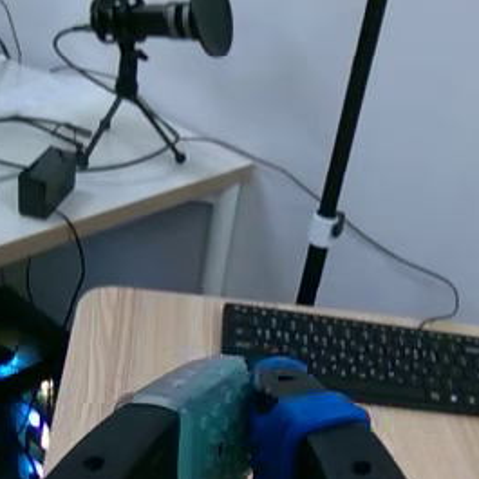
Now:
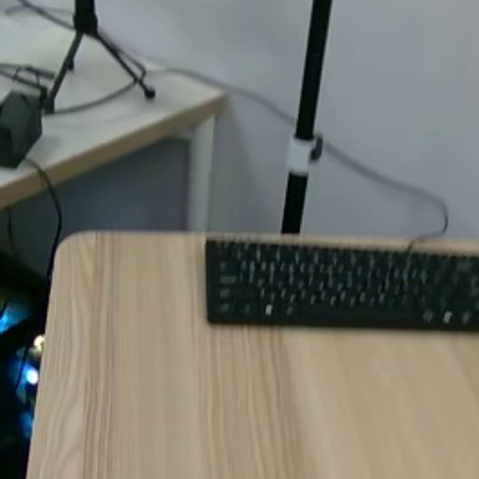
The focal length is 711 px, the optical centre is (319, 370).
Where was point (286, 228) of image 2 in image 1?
[301, 299]
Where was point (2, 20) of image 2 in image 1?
[46, 78]
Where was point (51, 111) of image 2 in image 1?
[85, 167]
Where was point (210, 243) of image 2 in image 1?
[228, 306]
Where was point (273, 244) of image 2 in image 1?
[289, 313]
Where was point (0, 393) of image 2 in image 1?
[0, 433]
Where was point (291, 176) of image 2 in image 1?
[312, 248]
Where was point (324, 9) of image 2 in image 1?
[357, 98]
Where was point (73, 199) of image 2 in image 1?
[94, 253]
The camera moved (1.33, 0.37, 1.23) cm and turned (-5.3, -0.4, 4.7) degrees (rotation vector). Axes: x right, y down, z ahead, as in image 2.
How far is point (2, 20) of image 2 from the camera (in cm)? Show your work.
In image 1: (46, 78)
Lens distortion: too large to triangulate
Depth by eye: about 105.3 cm
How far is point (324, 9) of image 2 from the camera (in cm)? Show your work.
In image 1: (357, 98)
Lens distortion: small
Without the rotation = (357, 98) rotated by (5.3, 0.4, -4.7) degrees = (338, 17)
Disparity in x = 338 - 324 = 14 px
Pixels from centre = 338 - 319 = 19 px
Depth = (focal length * move right - pixels from centre * move ahead) / disparity = (711 * 1.33 - 19 * 1.23) / 14 = (945.63 - 23.37) / 14 = 922.26 / 14 = 65.9 cm
